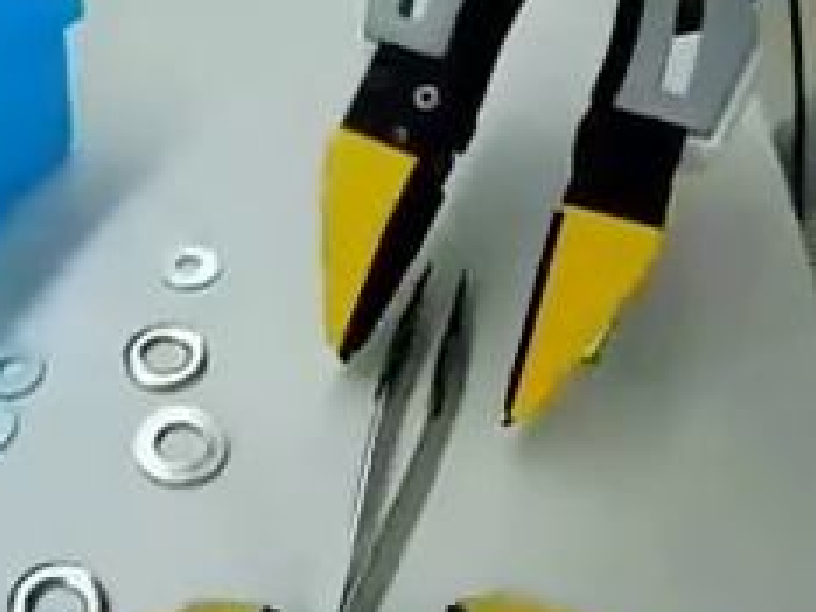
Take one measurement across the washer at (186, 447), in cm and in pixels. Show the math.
Actual size ≈ 1.9 cm
Edge pixels: (134, 447), (225, 447)
Size in the image = 225 − 134 = 91 px
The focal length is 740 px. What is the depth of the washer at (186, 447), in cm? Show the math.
Distance = focal length × actual size ÷ size in the image = 740 × 1.9 ÷ 91 = 15.5 cm
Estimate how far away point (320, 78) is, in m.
0.280
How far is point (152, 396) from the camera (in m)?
0.160
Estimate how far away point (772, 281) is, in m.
0.219
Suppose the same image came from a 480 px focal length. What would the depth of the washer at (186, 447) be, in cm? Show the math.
Distance = focal length × actual size ÷ size in the image = 480 × 1.9 ÷ 91 = 10.0 cm
